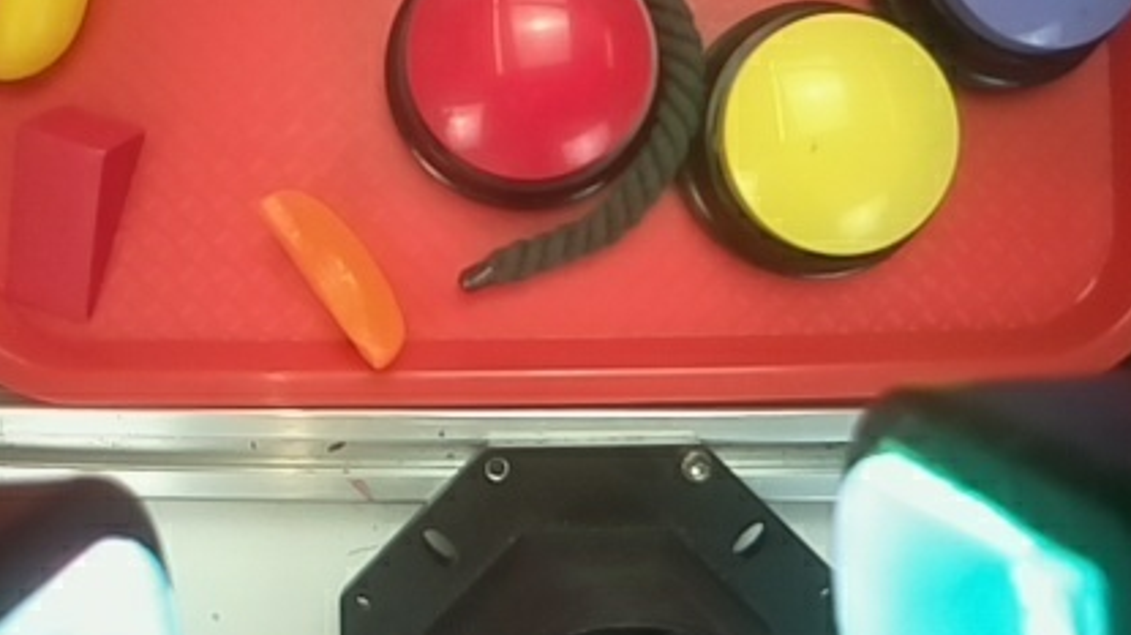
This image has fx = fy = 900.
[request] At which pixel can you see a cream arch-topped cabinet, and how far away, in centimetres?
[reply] This image doesn't seem to have a cream arch-topped cabinet in it.
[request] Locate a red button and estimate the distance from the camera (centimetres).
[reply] (524, 58), 25.4 centimetres
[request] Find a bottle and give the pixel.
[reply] I can't see the bottle here.
